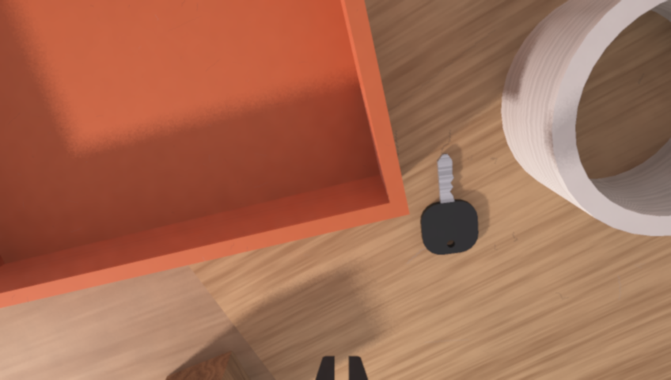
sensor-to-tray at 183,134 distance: 19.3 cm.
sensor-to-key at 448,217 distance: 20.4 cm.
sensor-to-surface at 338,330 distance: 22.8 cm.
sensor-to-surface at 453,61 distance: 18.6 cm.
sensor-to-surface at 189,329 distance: 22.9 cm.
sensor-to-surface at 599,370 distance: 23.5 cm.
